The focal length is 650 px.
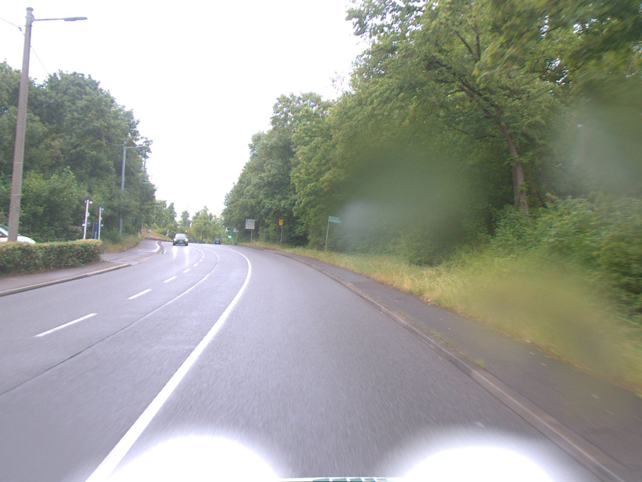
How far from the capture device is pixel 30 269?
21.8 meters

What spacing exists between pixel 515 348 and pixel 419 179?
50.7 feet

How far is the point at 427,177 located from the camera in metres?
24.8

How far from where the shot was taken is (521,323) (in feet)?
32.7

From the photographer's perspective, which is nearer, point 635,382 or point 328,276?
point 635,382

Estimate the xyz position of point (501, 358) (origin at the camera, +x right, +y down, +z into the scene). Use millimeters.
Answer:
(2248, 1385, 8038)

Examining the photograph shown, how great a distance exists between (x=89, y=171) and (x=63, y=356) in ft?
169

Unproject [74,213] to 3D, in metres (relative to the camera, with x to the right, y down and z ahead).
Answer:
(-17.55, -1.84, 46.44)

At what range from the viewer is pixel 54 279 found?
2076 centimetres

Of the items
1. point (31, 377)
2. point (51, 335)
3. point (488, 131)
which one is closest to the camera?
point (31, 377)

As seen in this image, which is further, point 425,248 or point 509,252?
point 425,248

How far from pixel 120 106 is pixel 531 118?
53354 millimetres

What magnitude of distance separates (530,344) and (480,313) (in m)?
2.85

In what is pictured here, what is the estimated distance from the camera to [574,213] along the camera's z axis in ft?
53.9

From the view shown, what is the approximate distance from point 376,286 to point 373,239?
25677 mm

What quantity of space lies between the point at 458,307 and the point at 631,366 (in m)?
6.65

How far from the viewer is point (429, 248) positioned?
26.5m

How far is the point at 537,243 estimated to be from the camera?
1908 centimetres

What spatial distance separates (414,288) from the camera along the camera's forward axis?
17.2m

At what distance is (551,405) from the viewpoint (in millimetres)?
5722

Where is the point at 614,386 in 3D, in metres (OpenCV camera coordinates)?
(2.99, 1.41, 6.56)

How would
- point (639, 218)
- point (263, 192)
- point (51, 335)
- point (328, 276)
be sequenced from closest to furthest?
point (51, 335) < point (639, 218) < point (328, 276) < point (263, 192)
